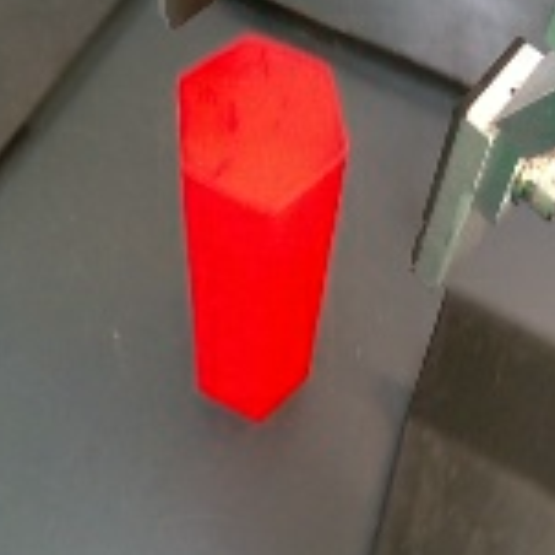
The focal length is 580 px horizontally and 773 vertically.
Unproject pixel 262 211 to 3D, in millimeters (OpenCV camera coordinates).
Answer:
(-4, -13, 146)

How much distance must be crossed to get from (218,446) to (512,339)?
0.369 ft

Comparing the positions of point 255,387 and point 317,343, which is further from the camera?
point 317,343

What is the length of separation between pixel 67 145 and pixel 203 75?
14.4 centimetres

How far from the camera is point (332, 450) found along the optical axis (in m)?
0.226

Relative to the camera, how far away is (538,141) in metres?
0.103

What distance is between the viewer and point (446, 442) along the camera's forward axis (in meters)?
0.222

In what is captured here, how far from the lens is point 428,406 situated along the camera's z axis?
22.3 centimetres

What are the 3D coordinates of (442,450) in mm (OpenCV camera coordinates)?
(62, 48, 221)

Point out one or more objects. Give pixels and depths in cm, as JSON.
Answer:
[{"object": "peg", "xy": [259, 211], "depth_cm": 14.7}]

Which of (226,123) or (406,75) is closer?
(226,123)

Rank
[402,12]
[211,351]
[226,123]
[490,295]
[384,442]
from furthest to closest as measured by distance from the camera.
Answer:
[402,12] → [490,295] → [384,442] → [211,351] → [226,123]

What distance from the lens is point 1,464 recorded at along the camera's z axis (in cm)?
21.4

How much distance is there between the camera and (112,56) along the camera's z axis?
30.9 centimetres

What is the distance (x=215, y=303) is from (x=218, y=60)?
5.7cm

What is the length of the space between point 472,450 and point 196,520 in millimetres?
104

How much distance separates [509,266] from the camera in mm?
267

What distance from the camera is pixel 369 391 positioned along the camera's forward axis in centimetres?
23.7
